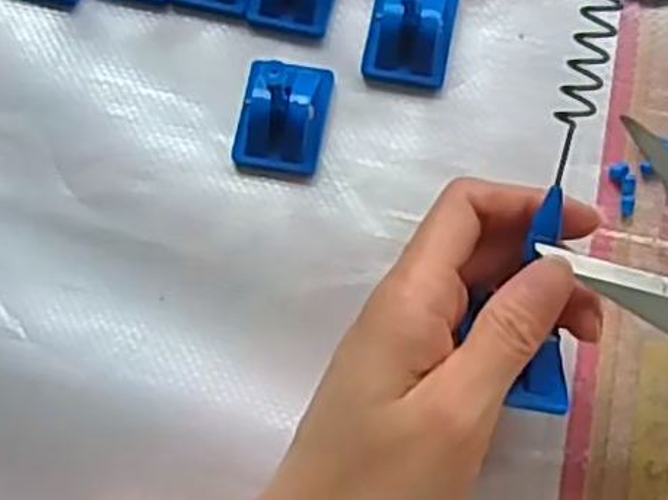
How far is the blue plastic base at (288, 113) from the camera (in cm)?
35.8
